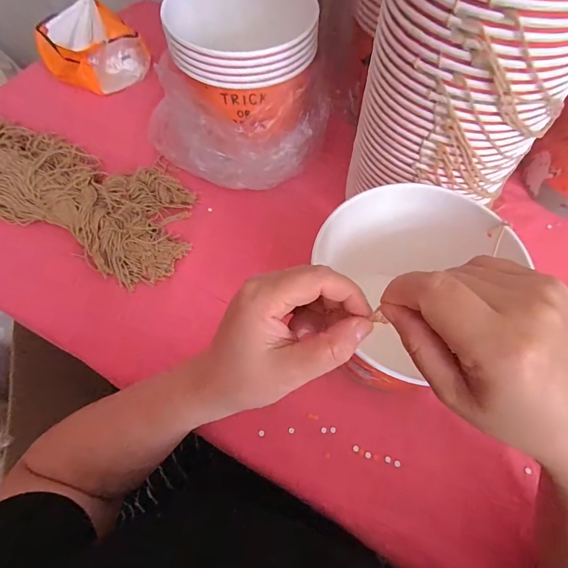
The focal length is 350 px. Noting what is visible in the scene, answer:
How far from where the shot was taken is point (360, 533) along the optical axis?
0.30 metres

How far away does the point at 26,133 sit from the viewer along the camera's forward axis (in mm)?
502

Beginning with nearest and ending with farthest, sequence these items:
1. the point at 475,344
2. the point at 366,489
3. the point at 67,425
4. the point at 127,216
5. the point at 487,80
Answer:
the point at 475,344 → the point at 487,80 → the point at 67,425 → the point at 366,489 → the point at 127,216

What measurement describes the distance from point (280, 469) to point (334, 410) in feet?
0.24

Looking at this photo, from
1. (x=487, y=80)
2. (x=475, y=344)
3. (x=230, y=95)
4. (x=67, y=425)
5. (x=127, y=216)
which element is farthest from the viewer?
(x=127, y=216)

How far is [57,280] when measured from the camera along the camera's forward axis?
0.59 meters

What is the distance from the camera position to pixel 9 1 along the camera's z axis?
0.88 meters

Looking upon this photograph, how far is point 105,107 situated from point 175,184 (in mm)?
218

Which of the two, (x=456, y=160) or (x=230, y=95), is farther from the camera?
(x=230, y=95)

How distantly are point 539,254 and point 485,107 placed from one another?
0.25 m

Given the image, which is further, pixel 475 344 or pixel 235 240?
pixel 235 240

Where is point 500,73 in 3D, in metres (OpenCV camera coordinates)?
(0.140, -0.136, 0.224)

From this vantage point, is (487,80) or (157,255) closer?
(487,80)

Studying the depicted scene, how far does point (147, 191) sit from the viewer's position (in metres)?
0.44

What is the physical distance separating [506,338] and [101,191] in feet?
1.45

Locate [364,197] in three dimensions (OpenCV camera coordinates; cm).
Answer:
(6.7, -7.1, 28.6)

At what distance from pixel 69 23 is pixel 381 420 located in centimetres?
69.7

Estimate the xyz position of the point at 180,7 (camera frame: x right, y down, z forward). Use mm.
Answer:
(-118, -315, 403)

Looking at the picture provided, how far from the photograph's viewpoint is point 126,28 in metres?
0.55

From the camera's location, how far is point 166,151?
47.8 centimetres

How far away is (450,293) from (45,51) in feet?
2.40

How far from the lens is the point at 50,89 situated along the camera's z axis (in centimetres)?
50.4

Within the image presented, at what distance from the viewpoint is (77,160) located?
46.9 cm
